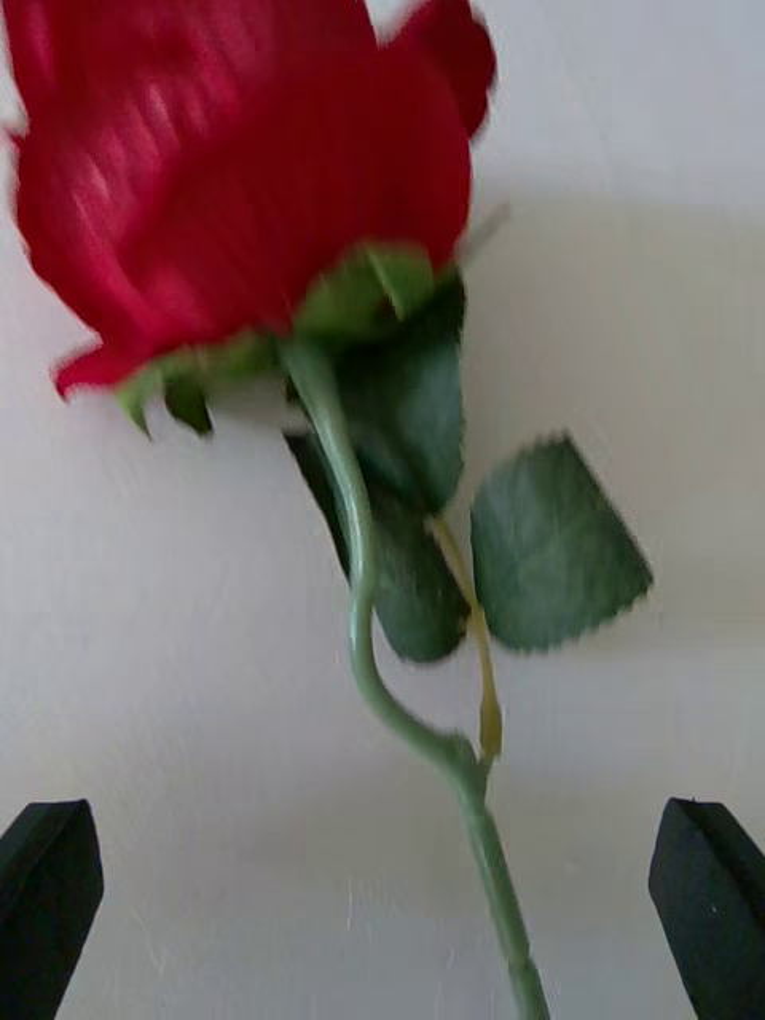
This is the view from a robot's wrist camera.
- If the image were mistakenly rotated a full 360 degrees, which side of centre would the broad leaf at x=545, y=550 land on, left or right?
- Right.
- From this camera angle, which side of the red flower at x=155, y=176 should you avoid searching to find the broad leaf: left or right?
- Left.
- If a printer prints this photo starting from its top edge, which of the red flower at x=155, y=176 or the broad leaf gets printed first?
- The red flower.
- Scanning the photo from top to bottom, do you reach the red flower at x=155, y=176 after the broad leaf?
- No.
